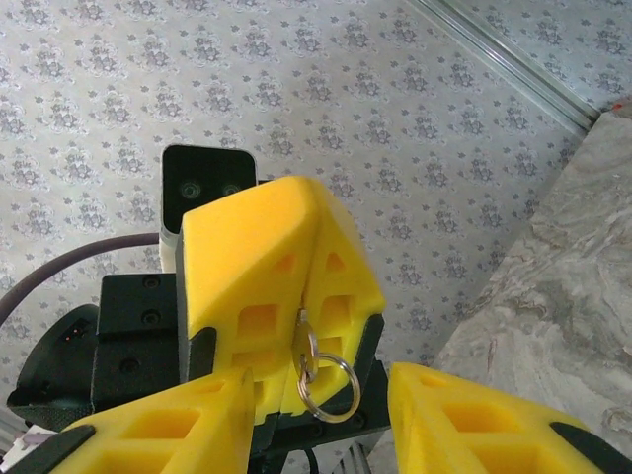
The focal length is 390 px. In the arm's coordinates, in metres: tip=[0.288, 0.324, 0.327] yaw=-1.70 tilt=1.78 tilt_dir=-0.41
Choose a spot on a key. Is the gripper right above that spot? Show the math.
Key: at (301, 344)
Spot straight below the gripper: (321, 383)
Error right in the picture ≈ 0.005 m, after correcting for the viewing angle (in raw pixels, the point is left of the landing spot)
Error up in the picture ≈ 0.001 m
Picture right, in the arm's axes = (cos(yaw), sin(yaw)) = (cos(-1.70), sin(-1.70)) = (-0.129, -0.992)
Picture up, in the arm's axes = (-sin(yaw), cos(yaw)) = (0.992, -0.129)
Move = error right · picture right + error up · picture up = 0.005 · (-0.129, -0.992) + 0.001 · (0.992, -0.129) = (0.000, -0.005) m
Goal = tip + move = (0.288, 0.324) + (0.000, -0.005) = (0.288, 0.319) m
Distance to move = √(0.000² + (-0.005)²) = 0.005 m
Lined up (within 0.02 m)? 0.005 < 0.02, so yes
